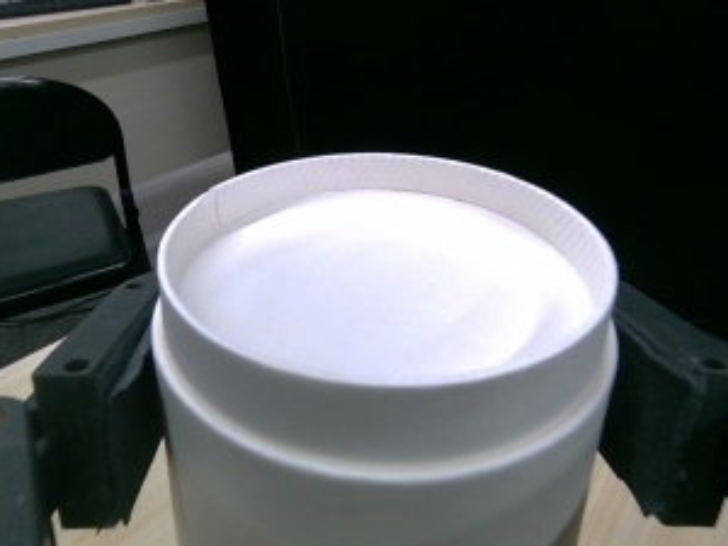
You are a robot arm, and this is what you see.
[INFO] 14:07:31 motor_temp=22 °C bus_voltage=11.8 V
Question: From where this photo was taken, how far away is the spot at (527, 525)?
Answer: Roughly 6.8 cm.

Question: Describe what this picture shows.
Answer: A white cylindrical container is held between two dark gripper jaws above a light wooden surface, with a black folding-style chair and a large black panel in the background.

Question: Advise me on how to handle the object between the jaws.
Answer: Grip it evenly on both sides with gentle pressure and keep it upright so its wall doesn't get crushed.

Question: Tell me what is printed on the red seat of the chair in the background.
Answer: The chair's seat isn't red; it's black, and no print is visible on it.

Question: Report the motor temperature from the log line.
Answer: The motor temperature is 22 °C.

